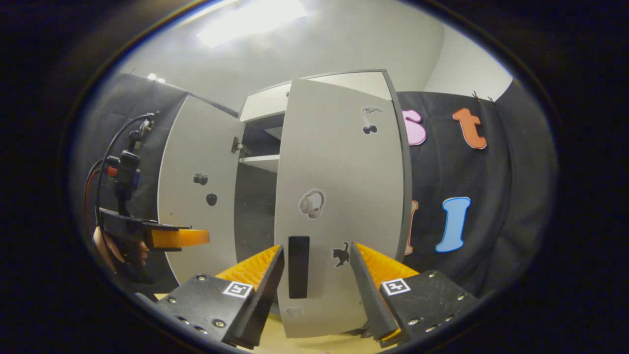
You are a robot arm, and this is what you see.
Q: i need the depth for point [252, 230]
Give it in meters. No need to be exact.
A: 0.56 meters
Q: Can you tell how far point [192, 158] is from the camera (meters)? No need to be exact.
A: 0.32 meters
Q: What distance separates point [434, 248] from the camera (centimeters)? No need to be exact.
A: 53 centimeters
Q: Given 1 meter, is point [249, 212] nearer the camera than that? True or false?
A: True
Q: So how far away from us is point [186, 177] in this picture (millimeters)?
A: 308 millimeters
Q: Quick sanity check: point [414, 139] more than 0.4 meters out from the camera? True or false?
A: True
